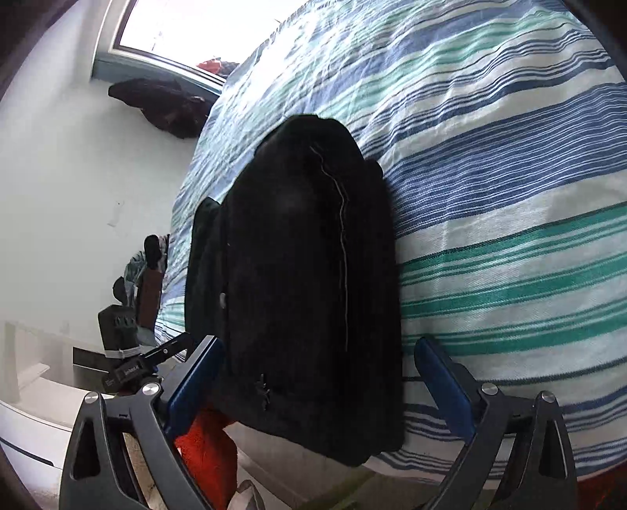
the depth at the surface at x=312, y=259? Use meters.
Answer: It's about 0.137 meters away.
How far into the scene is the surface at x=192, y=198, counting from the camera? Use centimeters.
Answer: Its depth is about 73.1 centimeters.
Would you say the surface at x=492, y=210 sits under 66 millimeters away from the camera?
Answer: no
